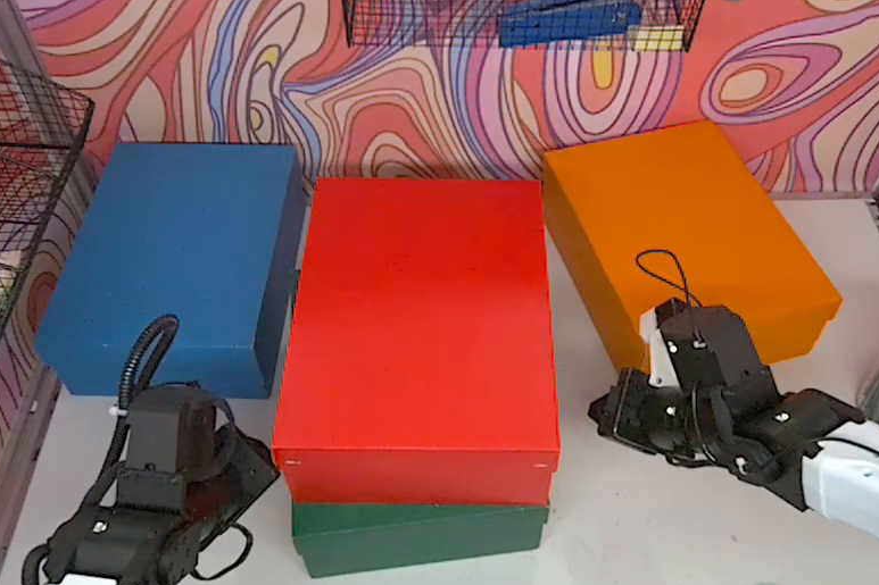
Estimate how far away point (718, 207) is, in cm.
105.8
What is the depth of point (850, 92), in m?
1.139
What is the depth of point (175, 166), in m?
1.182
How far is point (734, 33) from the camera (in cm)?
105.7
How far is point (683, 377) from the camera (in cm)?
68.1
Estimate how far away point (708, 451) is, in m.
0.694
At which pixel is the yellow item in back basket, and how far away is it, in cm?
(647, 38), 85.9 cm
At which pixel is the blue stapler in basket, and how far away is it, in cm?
(589, 10), 87.8 cm
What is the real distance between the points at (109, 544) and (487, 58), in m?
0.772
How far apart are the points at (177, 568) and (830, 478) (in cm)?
45.0
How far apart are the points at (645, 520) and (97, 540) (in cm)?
58.6
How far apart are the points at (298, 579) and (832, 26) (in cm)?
92.5
